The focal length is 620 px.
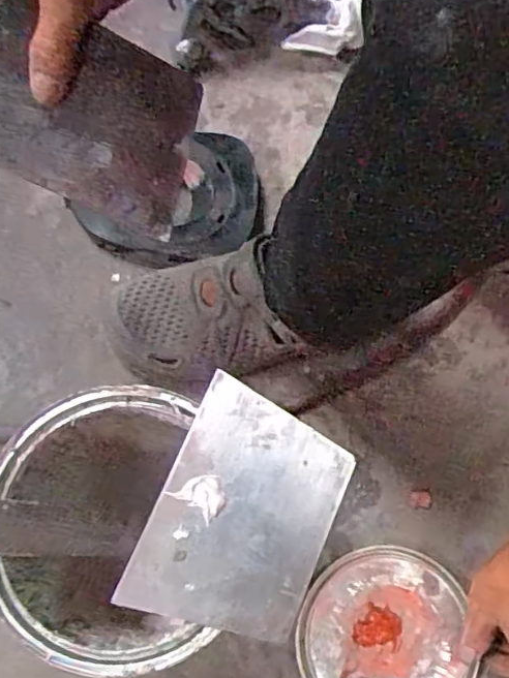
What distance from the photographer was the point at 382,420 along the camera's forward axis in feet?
1.933

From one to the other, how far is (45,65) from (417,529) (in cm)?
46.4

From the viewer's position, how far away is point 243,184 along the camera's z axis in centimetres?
63.3

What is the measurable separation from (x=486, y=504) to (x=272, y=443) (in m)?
0.303

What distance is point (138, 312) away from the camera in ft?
1.832

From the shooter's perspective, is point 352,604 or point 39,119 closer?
point 39,119

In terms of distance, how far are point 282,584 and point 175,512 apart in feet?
0.246

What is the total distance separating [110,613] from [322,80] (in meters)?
0.558

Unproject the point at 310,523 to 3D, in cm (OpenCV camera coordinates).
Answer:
(3.3, 10.9, 35.8)

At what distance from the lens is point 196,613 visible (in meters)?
0.341

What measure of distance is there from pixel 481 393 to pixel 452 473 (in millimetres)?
85

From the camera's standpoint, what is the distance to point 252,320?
0.553 m

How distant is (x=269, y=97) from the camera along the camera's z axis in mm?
679

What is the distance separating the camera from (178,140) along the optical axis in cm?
40.2

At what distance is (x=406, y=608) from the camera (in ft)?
1.719

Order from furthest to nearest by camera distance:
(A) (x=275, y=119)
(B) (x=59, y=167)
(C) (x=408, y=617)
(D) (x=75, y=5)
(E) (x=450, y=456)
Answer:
(A) (x=275, y=119) > (E) (x=450, y=456) > (C) (x=408, y=617) > (B) (x=59, y=167) > (D) (x=75, y=5)

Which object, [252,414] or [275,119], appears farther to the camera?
[275,119]

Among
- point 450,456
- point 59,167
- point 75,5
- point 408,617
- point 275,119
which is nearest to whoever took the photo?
point 75,5

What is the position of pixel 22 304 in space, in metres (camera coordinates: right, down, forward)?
(-0.229, -0.032, 0.624)

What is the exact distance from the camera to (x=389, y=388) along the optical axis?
59.7 centimetres

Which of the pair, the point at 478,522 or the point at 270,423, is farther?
the point at 478,522

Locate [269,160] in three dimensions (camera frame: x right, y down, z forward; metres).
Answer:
(0.016, -0.181, 0.660)

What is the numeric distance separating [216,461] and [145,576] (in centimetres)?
7.7
